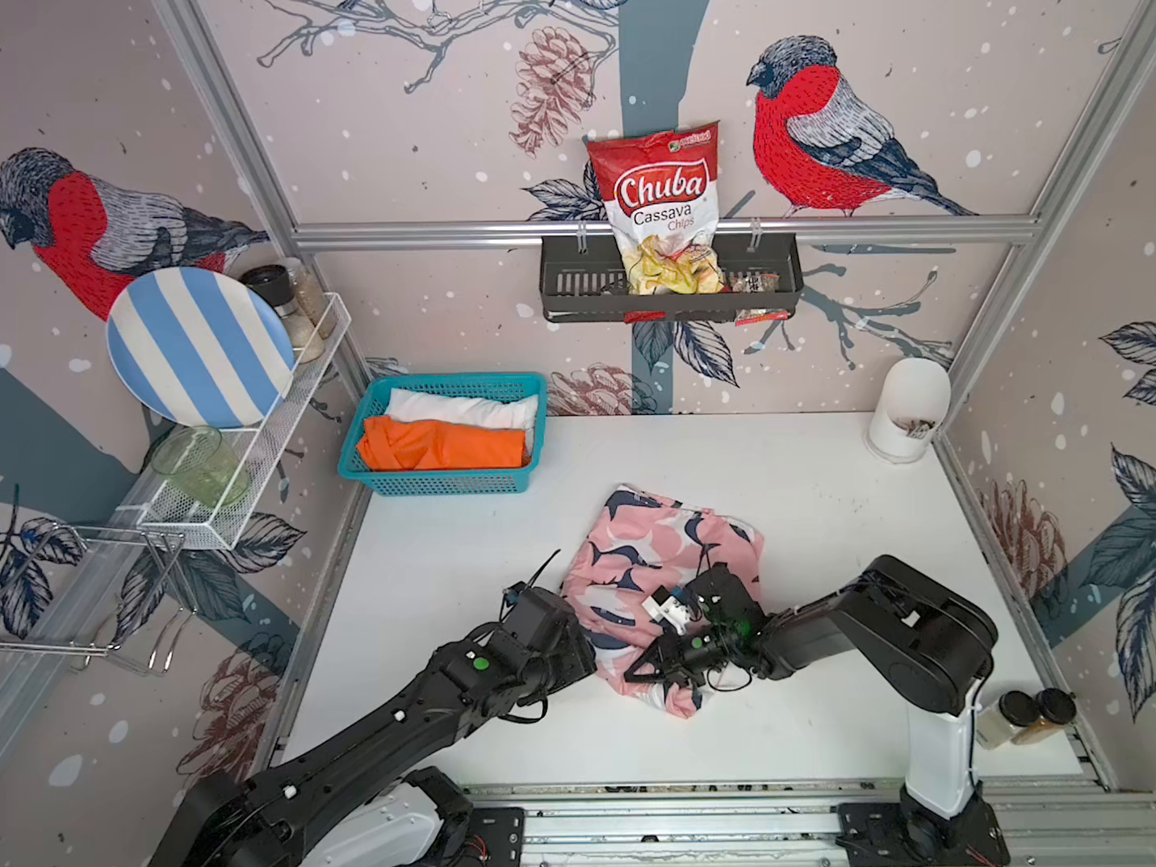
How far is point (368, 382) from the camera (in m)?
1.179
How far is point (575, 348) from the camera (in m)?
1.171
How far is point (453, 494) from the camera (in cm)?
109.6
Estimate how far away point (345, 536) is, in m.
1.128
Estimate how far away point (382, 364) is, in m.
1.178
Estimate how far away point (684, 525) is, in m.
1.048
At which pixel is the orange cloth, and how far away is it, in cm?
(384, 442), 108.1 cm
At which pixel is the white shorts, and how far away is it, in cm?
(520, 416), 113.9 cm
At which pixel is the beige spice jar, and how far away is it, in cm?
(309, 295), 86.5 cm
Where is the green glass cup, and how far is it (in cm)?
(196, 458), 72.0 cm
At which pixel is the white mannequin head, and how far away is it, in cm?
(916, 390), 112.1 cm
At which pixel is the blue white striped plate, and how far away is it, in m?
(203, 349), 0.743 m
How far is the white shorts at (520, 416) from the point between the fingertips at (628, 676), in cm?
53.1
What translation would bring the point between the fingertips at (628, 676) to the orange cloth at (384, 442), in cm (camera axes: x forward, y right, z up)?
20.5, -45.0, 35.7
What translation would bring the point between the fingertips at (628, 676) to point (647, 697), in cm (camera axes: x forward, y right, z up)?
-3.8, 2.7, -1.7
